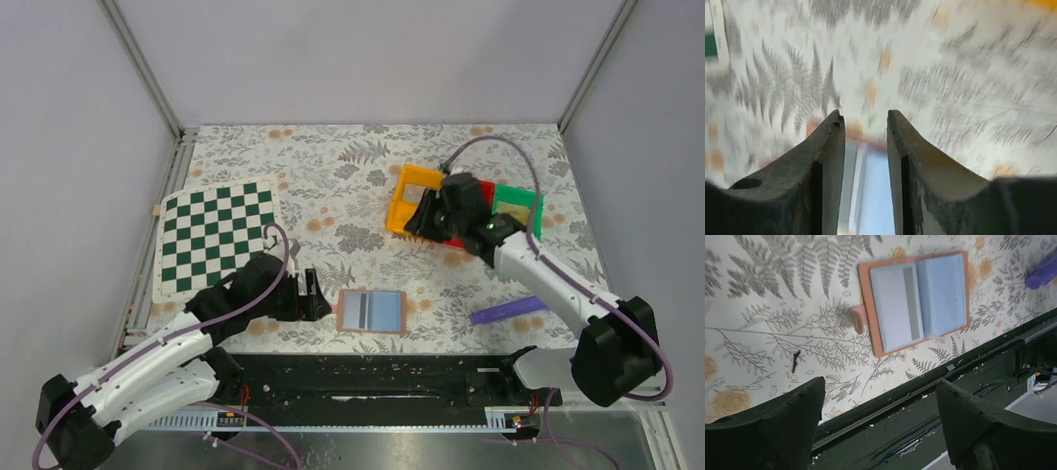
Input: The card holder seen at (869,189) is how far from the camera? No need to be exact. Tell me briefly.
Output: It's roughly 330 mm from the lens.
